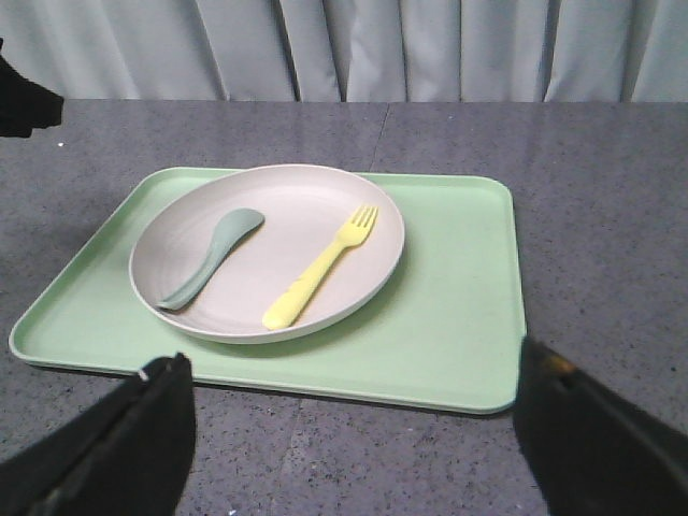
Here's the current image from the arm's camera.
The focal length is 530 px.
Question: An arm moving in from the image's left side grabs the first object it reaches horizontally. Which is it, the fork at pixel x=355, y=231 or the spoon at pixel x=240, y=220? Return JSON.
Answer: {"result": "the spoon"}

Question: With only leftward moves allowed in the camera's view, which of the spoon at pixel x=240, y=220 or the fork at pixel x=355, y=231 should be moved to close the gap between them? Return JSON.
Answer: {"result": "the fork"}

